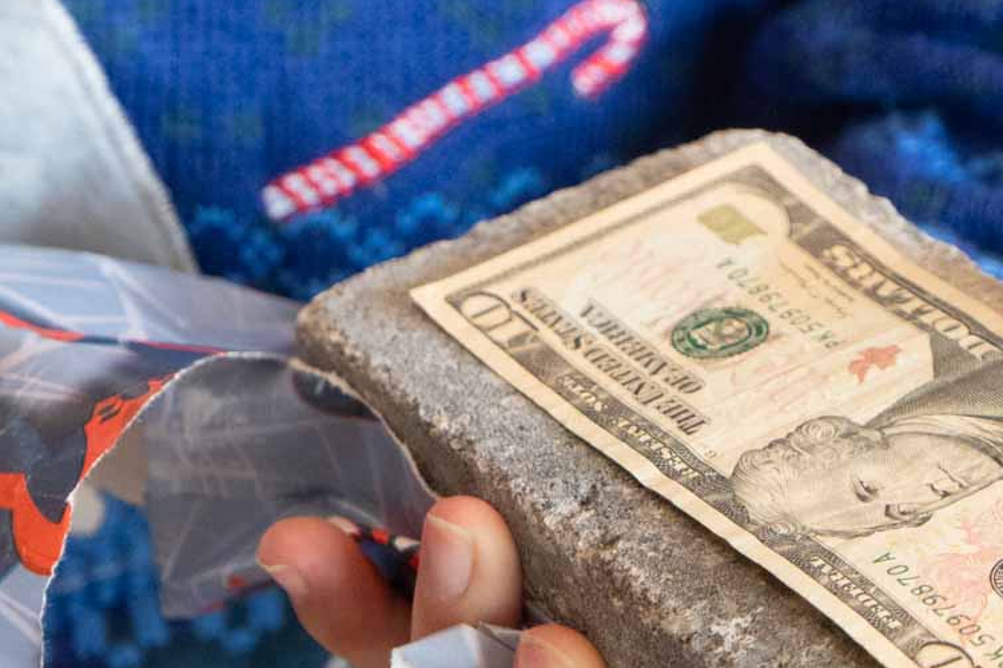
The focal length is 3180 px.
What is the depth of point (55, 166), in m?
0.607
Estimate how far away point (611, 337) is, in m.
0.595
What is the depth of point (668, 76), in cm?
66.3
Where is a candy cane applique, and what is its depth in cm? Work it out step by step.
Position in the image: (469, 104)
Edges: (267, 210), (641, 8)
Size in the image = √((641 − 267)² + (210 − 8)²) = 425 px
Real size ≈ 8.5 cm
Depth = focal length × real size / size in the image = 3180 × 8.5 / 425 = 63.6 cm
